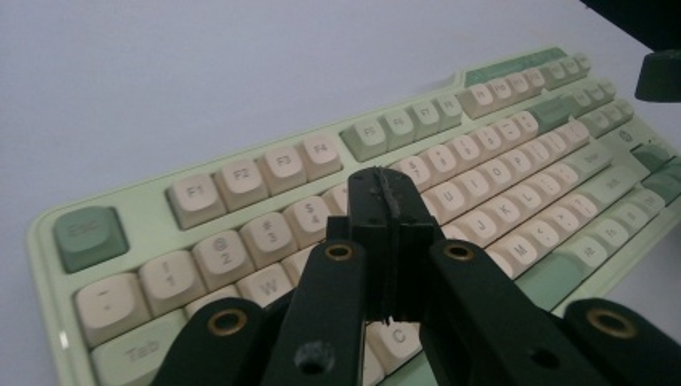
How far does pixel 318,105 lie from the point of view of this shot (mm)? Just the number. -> 231
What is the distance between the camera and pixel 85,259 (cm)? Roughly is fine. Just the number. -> 12
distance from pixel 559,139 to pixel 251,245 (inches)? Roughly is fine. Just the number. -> 8
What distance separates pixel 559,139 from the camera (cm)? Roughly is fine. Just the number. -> 21
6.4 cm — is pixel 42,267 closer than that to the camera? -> no
